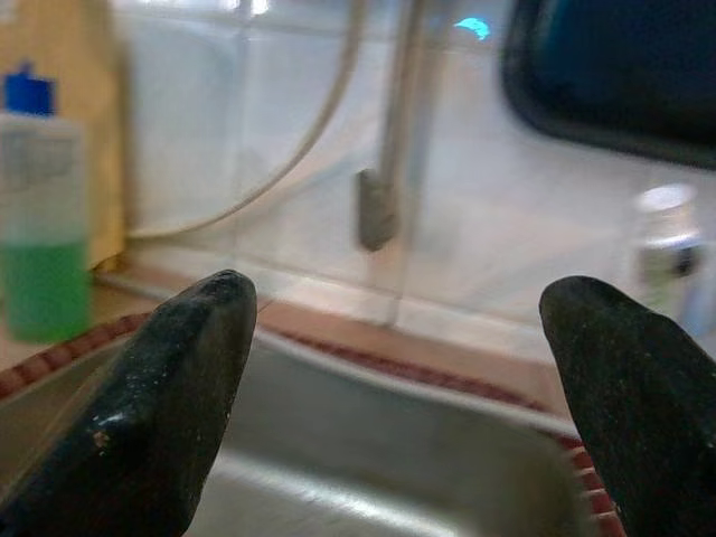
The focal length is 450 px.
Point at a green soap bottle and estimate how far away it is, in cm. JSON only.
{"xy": [43, 206], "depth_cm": 32.3}
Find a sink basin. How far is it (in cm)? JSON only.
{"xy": [418, 481], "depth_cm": 40.7}
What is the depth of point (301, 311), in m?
0.479
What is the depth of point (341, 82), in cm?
42.4
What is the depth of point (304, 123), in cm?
44.3
